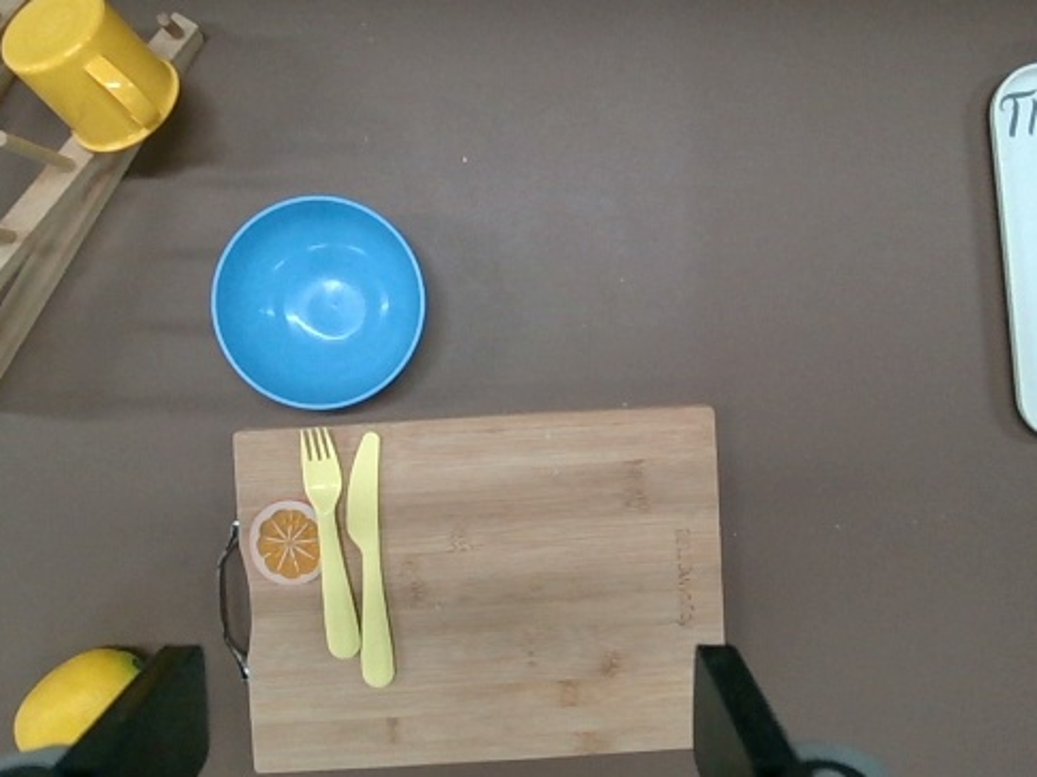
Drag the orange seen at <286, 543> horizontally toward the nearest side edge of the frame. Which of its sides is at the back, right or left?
Right

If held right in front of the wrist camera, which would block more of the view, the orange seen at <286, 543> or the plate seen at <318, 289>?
The plate

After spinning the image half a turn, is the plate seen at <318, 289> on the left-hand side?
No

